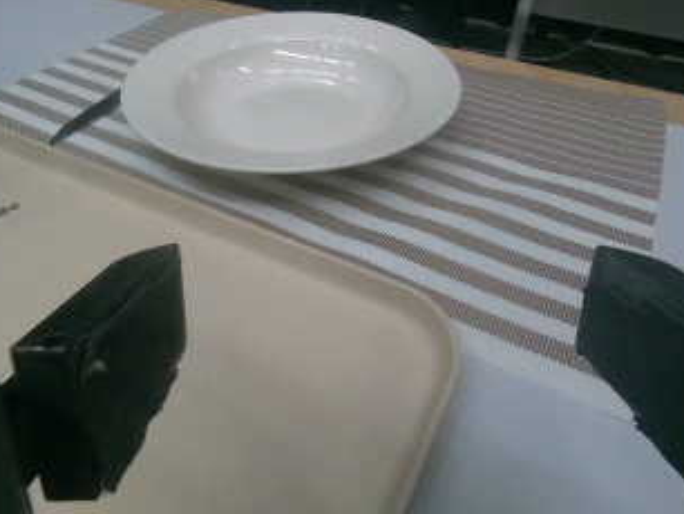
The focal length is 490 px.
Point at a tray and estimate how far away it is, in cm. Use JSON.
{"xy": [291, 430], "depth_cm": 18.0}
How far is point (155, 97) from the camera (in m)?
0.303
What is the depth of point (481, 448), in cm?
17.7
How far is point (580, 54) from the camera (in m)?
1.816
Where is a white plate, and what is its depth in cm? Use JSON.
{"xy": [285, 92], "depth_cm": 35.1}
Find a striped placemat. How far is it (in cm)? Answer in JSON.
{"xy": [477, 217], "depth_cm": 26.7}
